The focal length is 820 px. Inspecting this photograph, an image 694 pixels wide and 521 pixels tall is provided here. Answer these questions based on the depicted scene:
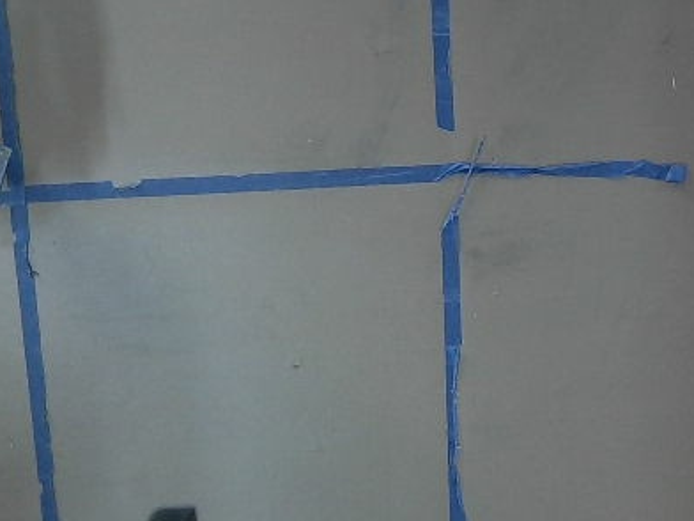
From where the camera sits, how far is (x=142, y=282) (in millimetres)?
476

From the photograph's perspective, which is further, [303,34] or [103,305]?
[103,305]

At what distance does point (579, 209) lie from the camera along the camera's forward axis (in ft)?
1.507

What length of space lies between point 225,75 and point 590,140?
205 millimetres

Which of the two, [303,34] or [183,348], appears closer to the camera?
[303,34]

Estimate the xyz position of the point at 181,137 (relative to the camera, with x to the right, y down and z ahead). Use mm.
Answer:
(-92, -69, 459)

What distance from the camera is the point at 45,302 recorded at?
1.575ft

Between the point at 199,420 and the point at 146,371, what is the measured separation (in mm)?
42

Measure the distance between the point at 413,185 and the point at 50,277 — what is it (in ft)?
0.699

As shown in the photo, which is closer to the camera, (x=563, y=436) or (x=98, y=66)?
(x=98, y=66)

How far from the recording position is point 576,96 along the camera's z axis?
17.60 inches

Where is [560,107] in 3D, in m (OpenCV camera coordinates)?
(0.118, -0.085, 0.449)

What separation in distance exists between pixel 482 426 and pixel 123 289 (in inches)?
8.77

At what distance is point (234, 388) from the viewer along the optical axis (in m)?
0.486

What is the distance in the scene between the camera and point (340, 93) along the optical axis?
451 mm

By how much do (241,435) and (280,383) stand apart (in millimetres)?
39

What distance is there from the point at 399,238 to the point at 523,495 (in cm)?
17.2

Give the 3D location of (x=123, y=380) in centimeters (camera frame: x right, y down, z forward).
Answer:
(-13.0, 6.9, 48.7)

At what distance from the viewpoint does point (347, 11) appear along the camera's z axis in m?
0.443

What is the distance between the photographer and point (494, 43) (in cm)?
44.3

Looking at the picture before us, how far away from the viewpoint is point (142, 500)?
501 millimetres
